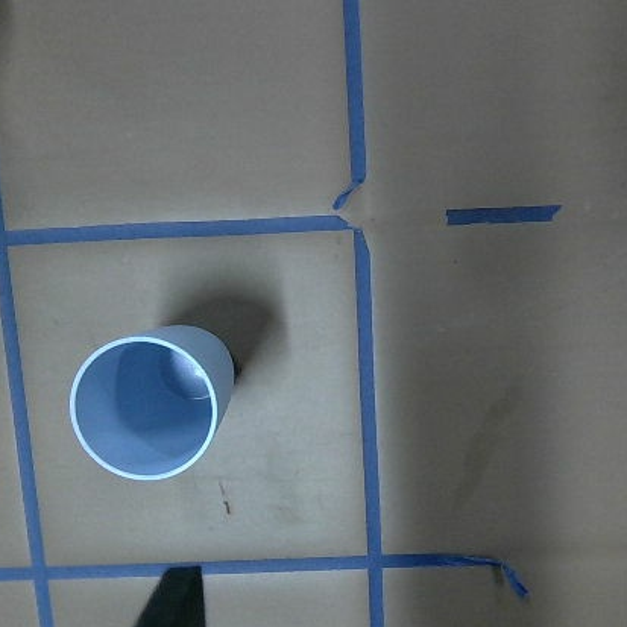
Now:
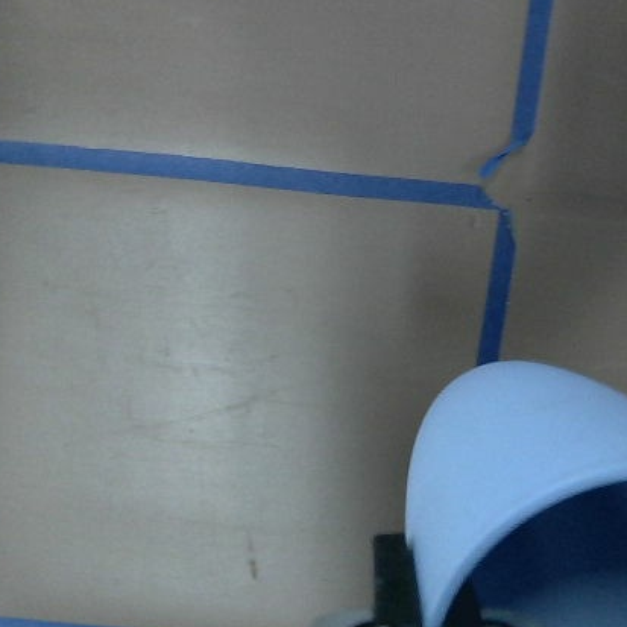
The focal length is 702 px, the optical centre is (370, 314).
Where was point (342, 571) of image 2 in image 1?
[289, 500]
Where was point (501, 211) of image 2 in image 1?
[355, 230]
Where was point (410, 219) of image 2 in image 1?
[294, 244]
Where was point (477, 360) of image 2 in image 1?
[357, 335]
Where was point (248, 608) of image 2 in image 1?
[227, 537]
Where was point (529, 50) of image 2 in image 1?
[354, 120]
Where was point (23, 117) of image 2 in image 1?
[27, 213]
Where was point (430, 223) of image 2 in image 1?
[308, 245]
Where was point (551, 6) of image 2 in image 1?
[363, 90]
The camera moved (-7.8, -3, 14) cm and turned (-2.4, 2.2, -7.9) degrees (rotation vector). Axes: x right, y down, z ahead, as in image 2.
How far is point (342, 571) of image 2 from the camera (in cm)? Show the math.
In image 1: (289, 500)
Lens distortion: small
Without the rotation = (289, 500) rotated by (2.4, -2.2, 7.9) degrees = (240, 455)
Disparity in y = 455 − 571 = -116 px
Pixels from centre = 455 − 314 = 141 px
Depth = (focal length × move down − pixels from centre × move ahead) / disparity = (702 × (-3) − 141 × 14) / (-116) = (-2106 − 1974) / (-116) = -4080 / (-116) = 35.2 cm
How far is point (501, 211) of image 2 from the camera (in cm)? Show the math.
In image 1: (355, 230)
Lens distortion: small
Without the rotation = (355, 230) rotated by (2.4, -2.2, 7.9) degrees = (342, 197)
Disparity in x = 342 − 501 = -159 px
Pixels from centre = 342 − 370 = -28 px
Depth = (focal length × move right − pixels from centre × move ahead) / disparity = (702 × (-7.8) − (-28) × 14) / (-159) = (-5475.6 − (-392)) / (-159) = -5083.6 / (-159) = 32.0 cm
